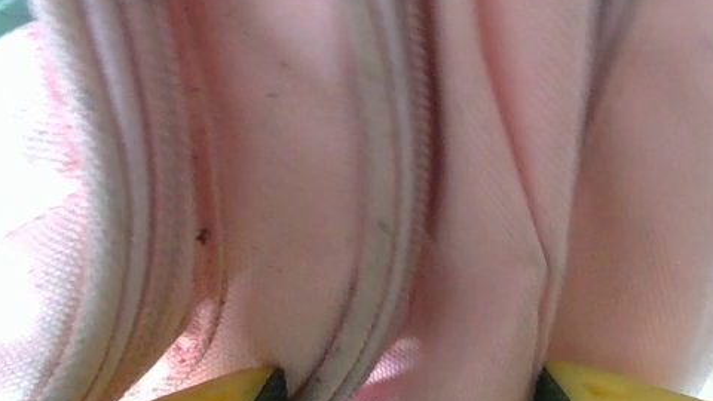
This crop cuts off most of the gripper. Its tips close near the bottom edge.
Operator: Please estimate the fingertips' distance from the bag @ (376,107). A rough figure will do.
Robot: That's about 5 cm.
